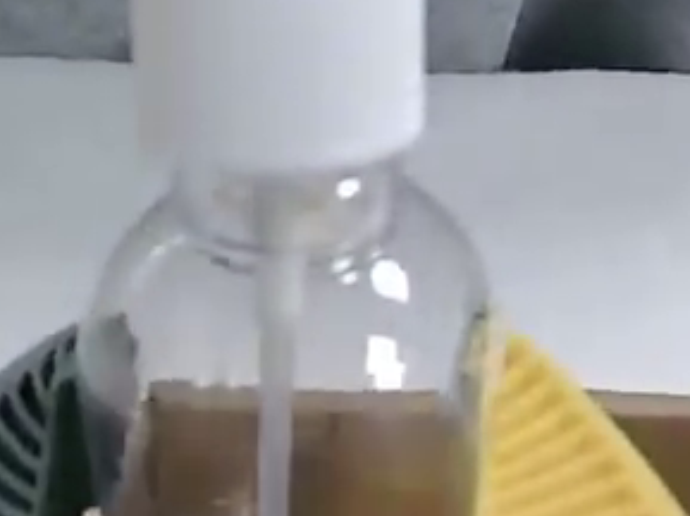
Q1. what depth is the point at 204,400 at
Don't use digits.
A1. one hundred one millimetres

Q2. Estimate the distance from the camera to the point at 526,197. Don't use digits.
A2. three hundred seven millimetres

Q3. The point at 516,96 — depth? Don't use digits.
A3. three hundred forty-three millimetres

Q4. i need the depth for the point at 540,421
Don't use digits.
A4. one hundred seventeen millimetres

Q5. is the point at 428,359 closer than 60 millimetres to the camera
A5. nope

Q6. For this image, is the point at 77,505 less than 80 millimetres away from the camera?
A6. nope

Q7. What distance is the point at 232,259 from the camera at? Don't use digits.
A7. one hundred millimetres

